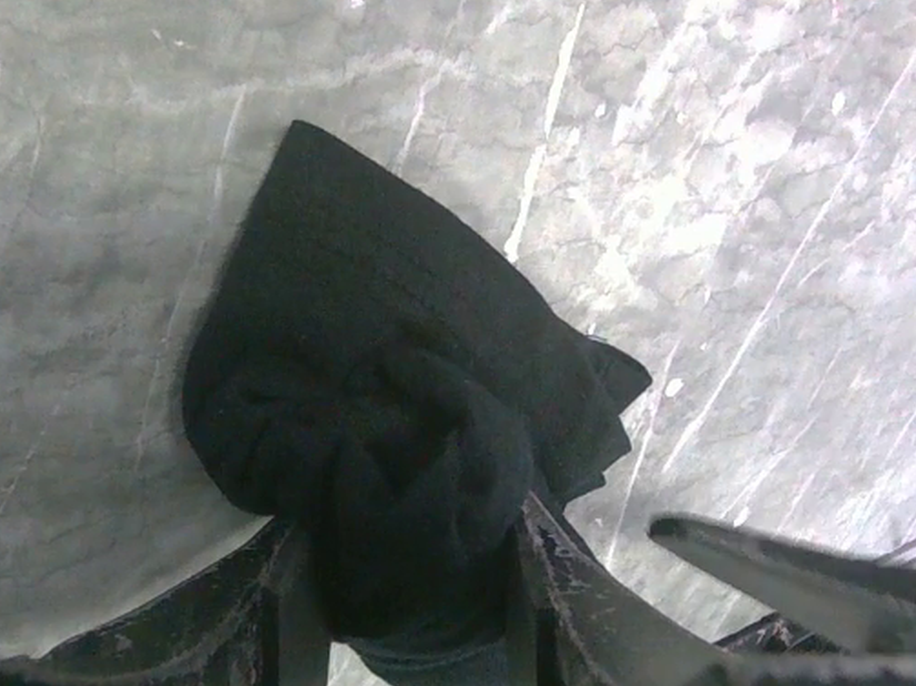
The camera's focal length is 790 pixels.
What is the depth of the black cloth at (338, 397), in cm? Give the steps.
Physical span: about 6.0 cm
Endpoints: (200, 329), (526, 491)
Span in the image = sqrt((526 - 200)^2 + (491 - 329)^2) = 364 px
Depth = focal length * physical span / span in the image = 790 * 6.0 / 364 = 13.0 cm
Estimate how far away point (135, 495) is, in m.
0.13
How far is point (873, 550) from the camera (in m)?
0.48
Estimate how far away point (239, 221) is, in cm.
12.5
